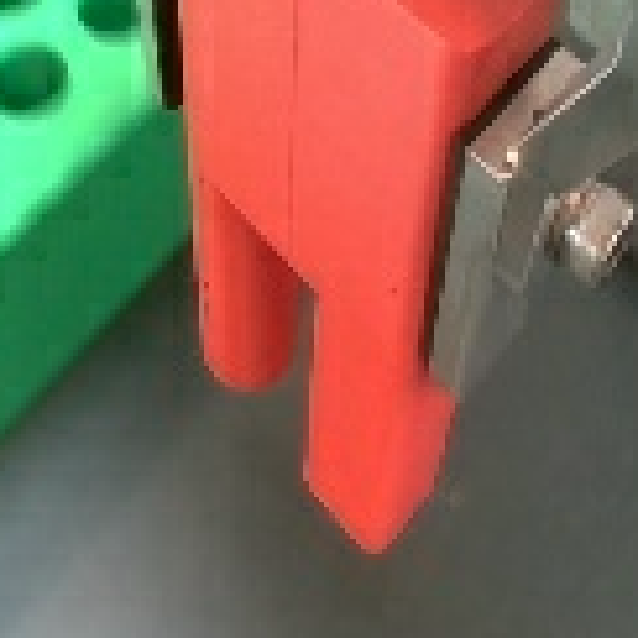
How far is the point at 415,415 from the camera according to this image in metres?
0.150

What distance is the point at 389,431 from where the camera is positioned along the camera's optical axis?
0.150 m

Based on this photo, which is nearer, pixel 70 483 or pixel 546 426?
pixel 70 483

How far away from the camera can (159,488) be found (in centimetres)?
21.9

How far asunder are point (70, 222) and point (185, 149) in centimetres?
4.2

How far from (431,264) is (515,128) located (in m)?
0.023

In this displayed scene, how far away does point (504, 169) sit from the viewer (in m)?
0.103

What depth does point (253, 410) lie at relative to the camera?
0.232m

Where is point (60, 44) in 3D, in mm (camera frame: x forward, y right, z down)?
(220, -71, -56)

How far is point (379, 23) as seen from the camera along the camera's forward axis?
0.106 meters

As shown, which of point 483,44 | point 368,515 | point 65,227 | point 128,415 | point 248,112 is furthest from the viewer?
point 128,415

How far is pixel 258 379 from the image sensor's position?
0.198 m

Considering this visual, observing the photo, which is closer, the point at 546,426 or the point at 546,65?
the point at 546,65

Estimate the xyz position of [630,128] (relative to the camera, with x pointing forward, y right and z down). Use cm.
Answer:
(10.4, 3.9, -1.8)

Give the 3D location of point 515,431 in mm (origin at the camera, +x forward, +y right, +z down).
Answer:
(237, 56, 24)

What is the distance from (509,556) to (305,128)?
5.01 inches

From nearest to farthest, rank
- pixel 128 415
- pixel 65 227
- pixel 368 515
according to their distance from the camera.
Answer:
pixel 368 515 → pixel 65 227 → pixel 128 415

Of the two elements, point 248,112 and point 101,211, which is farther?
point 101,211

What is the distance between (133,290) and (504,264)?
6.10 inches

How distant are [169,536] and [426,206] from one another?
125mm

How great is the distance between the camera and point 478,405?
23.9 cm

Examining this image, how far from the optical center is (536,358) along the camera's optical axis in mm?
249
